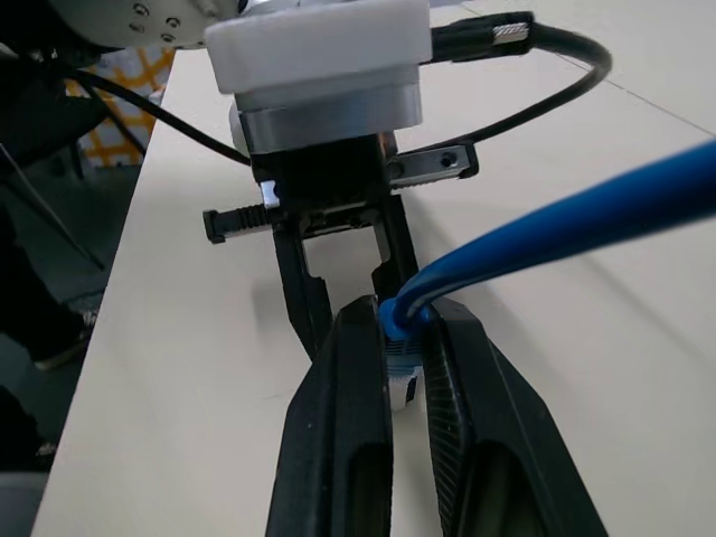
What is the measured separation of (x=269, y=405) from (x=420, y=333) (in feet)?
0.34

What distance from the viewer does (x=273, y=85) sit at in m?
0.09

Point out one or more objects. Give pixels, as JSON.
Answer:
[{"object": "cable", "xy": [558, 231]}]

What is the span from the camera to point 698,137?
0.28m

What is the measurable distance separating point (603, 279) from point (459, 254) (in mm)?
173

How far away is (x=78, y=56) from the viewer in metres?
0.18

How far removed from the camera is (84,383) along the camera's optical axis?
18.7 centimetres

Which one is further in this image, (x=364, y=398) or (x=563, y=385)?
(x=563, y=385)

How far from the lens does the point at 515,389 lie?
6.6 centimetres

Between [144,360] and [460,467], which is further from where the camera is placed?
[144,360]

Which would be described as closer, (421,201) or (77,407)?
(77,407)

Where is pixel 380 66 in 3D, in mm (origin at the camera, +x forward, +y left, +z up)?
(93, -6, 44)

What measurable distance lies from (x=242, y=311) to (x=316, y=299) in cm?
6.9

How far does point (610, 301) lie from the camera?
0.630 ft

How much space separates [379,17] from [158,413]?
0.16m

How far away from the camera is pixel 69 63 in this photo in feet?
0.60

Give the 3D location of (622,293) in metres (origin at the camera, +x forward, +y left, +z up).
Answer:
(0.194, -0.119, -0.009)

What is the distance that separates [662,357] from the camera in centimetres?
17.0
